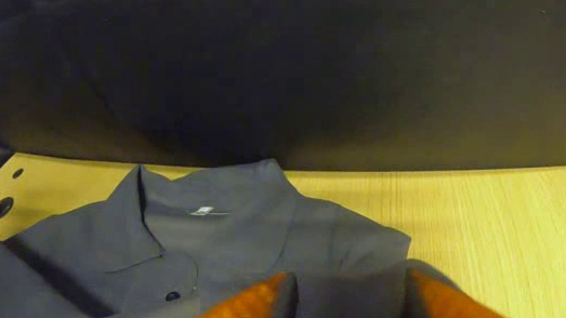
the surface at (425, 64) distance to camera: 0.19 m
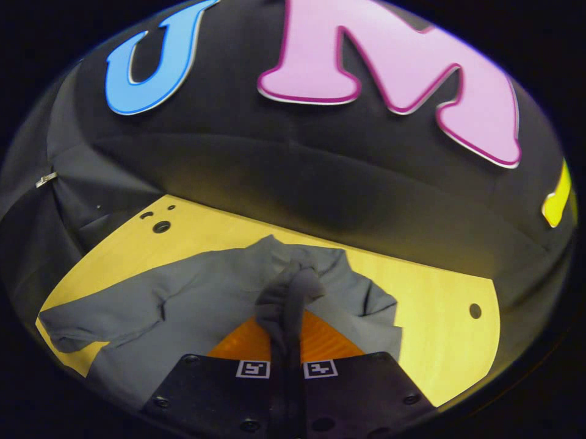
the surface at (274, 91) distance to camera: 0.18 m
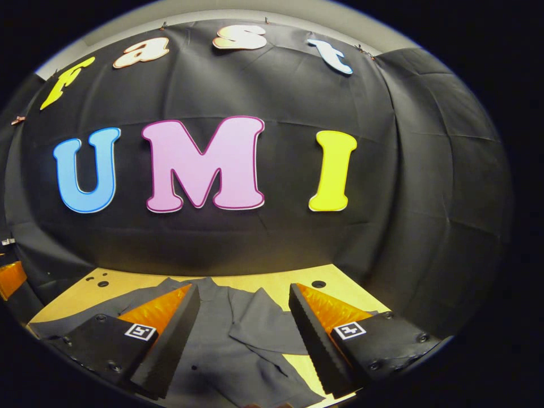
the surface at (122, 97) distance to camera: 0.33 m
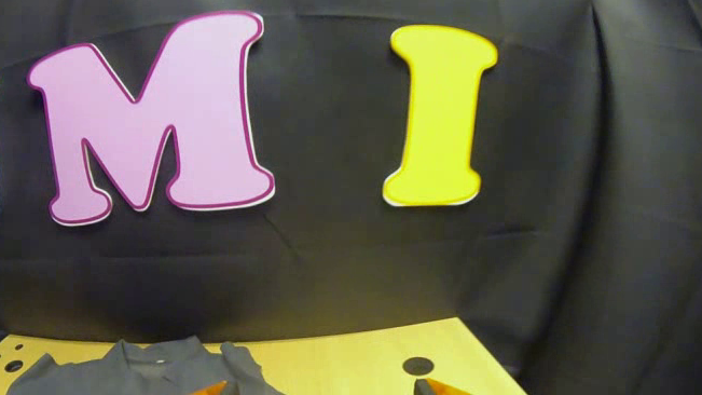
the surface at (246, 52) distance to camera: 0.40 m
